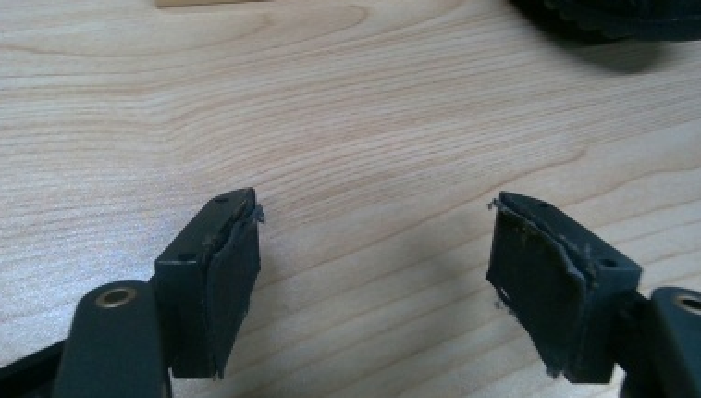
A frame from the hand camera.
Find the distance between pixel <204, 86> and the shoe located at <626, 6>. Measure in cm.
15.8 cm
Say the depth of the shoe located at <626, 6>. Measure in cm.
15.3 cm
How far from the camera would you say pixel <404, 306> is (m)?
0.109 m
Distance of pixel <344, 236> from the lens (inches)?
4.6 in
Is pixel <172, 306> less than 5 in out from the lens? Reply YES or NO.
YES
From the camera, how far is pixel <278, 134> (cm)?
13.2 cm
